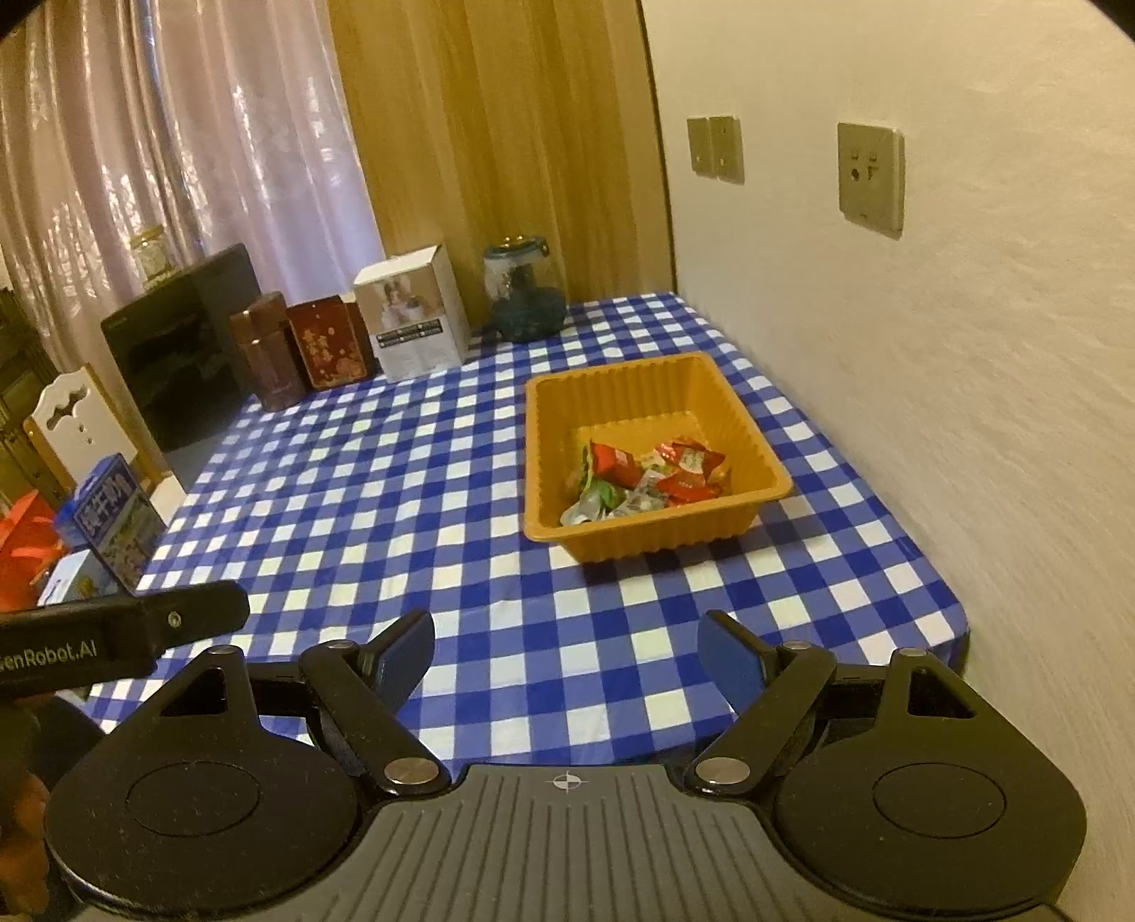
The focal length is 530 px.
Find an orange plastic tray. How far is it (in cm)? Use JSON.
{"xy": [648, 401], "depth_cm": 61.0}
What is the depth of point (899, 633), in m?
0.34
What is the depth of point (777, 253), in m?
0.53
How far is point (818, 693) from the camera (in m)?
0.07
